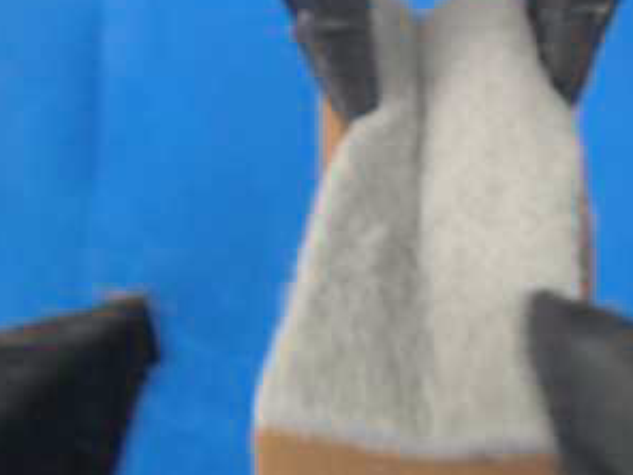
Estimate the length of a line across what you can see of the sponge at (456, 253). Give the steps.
True size ≈ 4.8 cm
Edges: (305, 240), (588, 266)
Apparent size = √((588 - 305)² + (266 - 240)²) = 284 px
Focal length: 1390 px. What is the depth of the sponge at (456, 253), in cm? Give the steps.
Depth = focal length · true size / apparent size = 1390 · 4.8 / 284 = 23.5 cm
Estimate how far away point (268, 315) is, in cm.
41.3
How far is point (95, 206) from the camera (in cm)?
44.5
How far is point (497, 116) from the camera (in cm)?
24.8
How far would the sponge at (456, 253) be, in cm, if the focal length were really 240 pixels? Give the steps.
Depth = focal length · true size / apparent size = 240 · 4.8 / 284 = 4.1 cm
